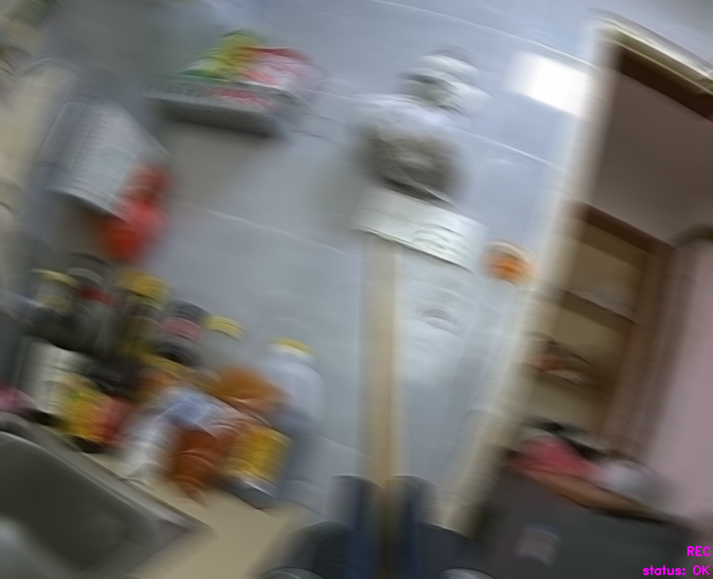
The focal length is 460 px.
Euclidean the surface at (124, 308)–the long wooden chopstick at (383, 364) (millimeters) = 541
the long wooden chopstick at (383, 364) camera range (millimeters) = 163
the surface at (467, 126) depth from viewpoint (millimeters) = 798
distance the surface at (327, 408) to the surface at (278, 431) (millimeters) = 114
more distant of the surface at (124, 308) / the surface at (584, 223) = surface at (584, 223)
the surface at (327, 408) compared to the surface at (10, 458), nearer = surface at (10, 458)
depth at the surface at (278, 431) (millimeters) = 622
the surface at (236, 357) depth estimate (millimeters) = 748
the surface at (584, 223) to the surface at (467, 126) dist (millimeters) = 1489
